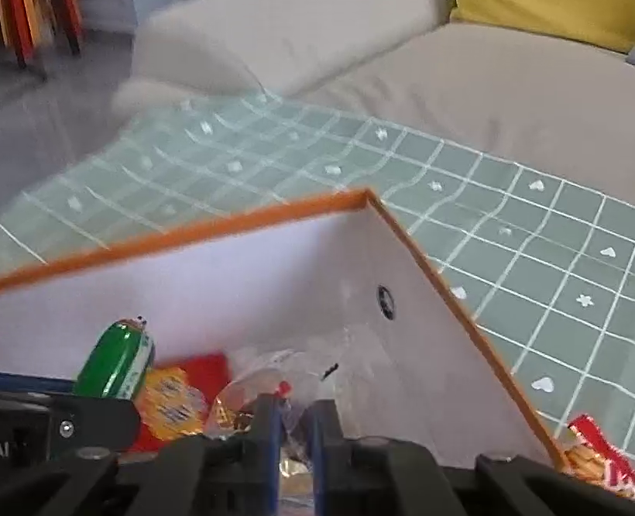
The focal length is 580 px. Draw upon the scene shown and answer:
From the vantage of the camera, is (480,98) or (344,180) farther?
(480,98)

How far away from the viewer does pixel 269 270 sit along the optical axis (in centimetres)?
36.5

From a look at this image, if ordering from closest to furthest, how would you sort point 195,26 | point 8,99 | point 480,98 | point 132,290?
point 132,290, point 480,98, point 195,26, point 8,99

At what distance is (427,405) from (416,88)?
0.510 meters

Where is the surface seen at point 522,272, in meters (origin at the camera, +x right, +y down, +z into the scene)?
(0.170, 0.011, 0.463)

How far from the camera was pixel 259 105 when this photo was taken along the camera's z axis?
73.0 centimetres

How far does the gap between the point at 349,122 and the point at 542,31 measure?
0.481 metres

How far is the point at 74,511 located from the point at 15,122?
2.077 metres

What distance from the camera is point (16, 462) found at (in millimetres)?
119

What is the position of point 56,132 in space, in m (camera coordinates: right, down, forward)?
(-0.835, -0.409, 1.702)

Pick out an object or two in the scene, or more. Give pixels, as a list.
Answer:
- clear candy bag (275, 381)

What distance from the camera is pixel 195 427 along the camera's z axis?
0.319m

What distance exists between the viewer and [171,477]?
7.9 centimetres

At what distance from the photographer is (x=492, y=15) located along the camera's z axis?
955 mm

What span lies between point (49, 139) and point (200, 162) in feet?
4.212

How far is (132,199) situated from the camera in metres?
0.569

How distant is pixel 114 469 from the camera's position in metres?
0.084

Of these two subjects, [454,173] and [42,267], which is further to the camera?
[454,173]
